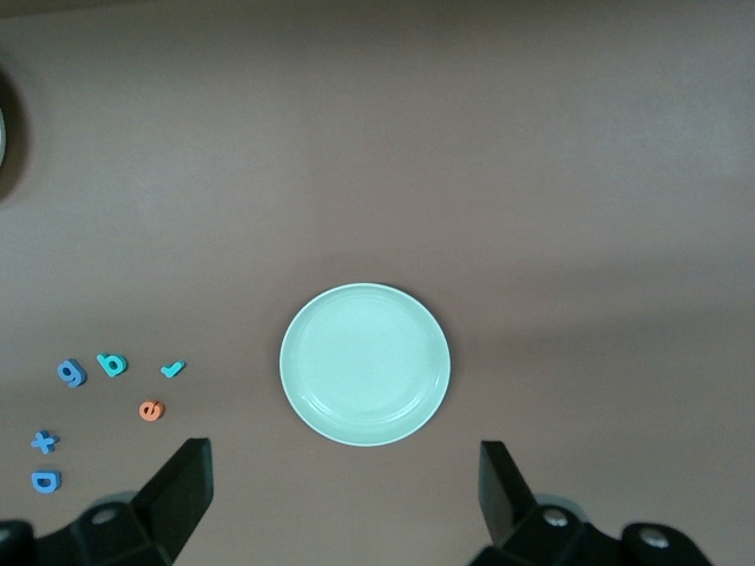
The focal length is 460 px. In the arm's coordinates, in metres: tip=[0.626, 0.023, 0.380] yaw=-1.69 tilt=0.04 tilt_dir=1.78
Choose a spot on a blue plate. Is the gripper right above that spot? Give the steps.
Blue plate: pixel (366, 359)
Spot straight below the gripper: (381, 294)
Error right in the image ≈ -0.019 m
Error up in the image ≈ -0.080 m
Image right, in the arm's axes = (cos(yaw), sin(yaw)) = (cos(-1.69), sin(-1.69)) = (-0.119, -0.993)
Image up, in the arm's axes = (-sin(yaw), cos(yaw)) = (0.993, -0.119)
Move = error right × image right + error up × image up = -0.019 × (-0.119, -0.993) + (-0.080) × (0.993, -0.119) = (-0.077, 0.028) m
Goal = tip + move = (0.626, 0.023) + (-0.077, 0.028) = (0.549, 0.051) m
Distance to move = √((-0.077)² + 0.028²) = 0.082 m
Lined up (within 0.02 m)? 0.082 ≥ 0.02, so no
